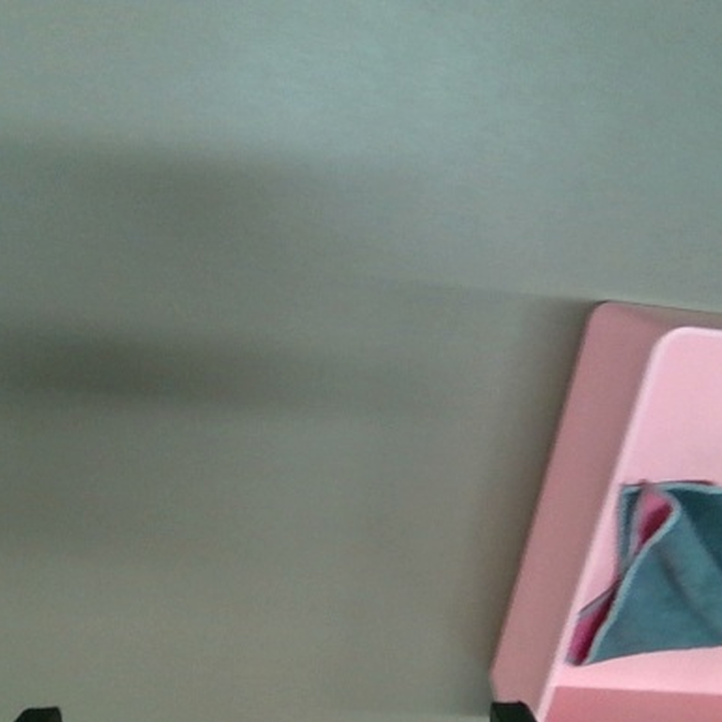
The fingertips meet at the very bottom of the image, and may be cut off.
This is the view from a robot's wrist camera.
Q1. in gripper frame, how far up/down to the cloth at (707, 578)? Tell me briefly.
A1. Move the gripper 0.066 m down.

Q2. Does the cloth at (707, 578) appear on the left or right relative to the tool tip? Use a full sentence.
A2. With respect to the fingers, the cloth at (707, 578) is located on the right.

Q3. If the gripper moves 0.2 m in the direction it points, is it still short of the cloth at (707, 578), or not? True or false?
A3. True

